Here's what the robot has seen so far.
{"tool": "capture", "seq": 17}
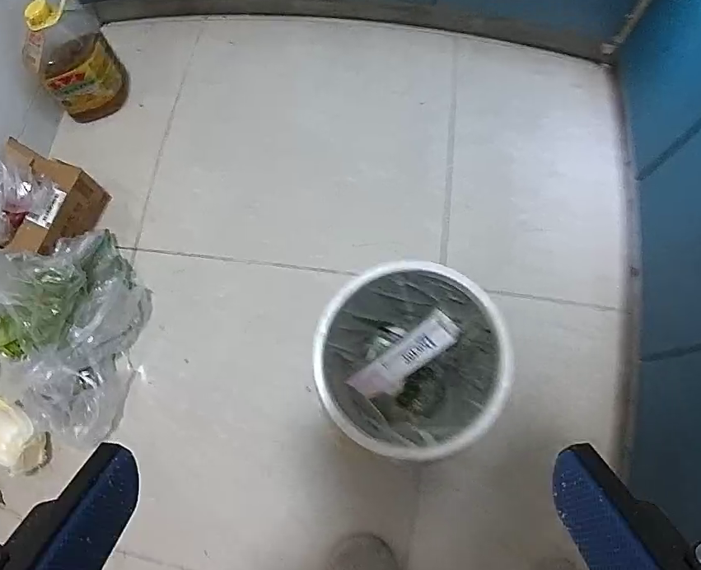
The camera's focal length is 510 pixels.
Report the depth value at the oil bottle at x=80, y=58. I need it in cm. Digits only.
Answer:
83.2
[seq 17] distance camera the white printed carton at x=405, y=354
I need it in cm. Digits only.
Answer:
75.3
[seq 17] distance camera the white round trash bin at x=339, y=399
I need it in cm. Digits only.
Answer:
64.1
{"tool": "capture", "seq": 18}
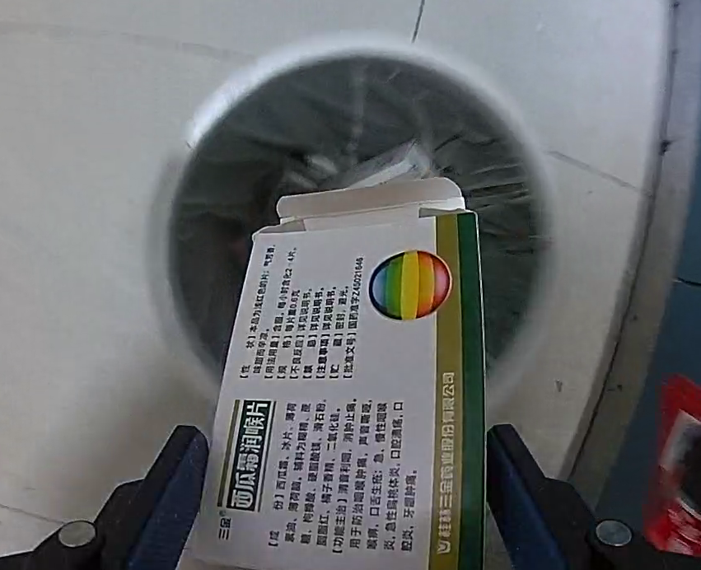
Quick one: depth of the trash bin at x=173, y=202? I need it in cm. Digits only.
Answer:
24.0
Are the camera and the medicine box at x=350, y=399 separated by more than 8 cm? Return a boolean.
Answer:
True
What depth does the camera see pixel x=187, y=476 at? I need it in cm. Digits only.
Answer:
9.9
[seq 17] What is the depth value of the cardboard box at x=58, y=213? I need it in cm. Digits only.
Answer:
80.6
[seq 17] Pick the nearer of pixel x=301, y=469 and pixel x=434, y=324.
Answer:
pixel x=434, y=324
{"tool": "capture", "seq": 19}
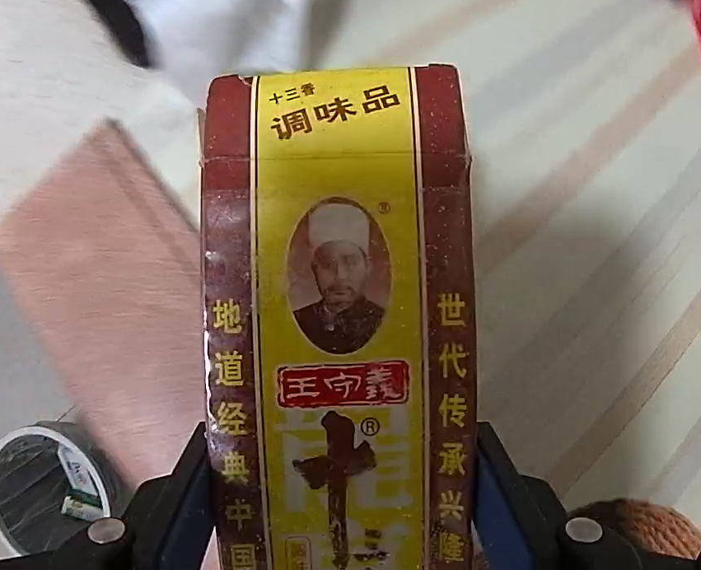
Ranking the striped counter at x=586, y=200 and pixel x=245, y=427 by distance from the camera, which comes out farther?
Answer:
striped counter at x=586, y=200
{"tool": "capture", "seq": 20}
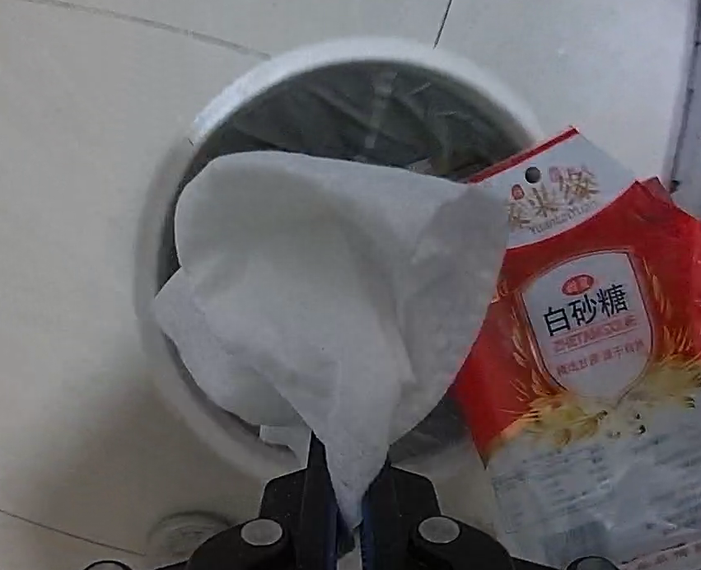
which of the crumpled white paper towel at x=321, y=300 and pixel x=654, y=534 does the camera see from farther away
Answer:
pixel x=654, y=534
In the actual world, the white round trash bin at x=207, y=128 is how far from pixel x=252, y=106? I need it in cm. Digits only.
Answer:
2.6
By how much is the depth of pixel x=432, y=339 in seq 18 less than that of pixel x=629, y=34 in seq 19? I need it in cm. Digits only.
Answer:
12.3
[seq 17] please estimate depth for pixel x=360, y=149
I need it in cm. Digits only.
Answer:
96.9
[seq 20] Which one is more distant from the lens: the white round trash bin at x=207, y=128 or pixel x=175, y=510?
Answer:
pixel x=175, y=510
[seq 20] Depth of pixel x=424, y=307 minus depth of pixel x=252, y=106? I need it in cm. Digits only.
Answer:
-12.8
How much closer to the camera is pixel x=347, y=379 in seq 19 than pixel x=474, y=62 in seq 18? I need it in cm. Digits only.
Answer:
42.5
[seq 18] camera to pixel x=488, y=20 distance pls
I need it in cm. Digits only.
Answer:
52.0
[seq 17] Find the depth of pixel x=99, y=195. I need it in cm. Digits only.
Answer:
91.5
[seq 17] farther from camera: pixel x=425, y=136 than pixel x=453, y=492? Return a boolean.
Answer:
True
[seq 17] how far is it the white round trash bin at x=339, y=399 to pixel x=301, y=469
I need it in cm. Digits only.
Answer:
26.6
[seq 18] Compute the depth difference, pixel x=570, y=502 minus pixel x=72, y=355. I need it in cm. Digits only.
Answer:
-40.9
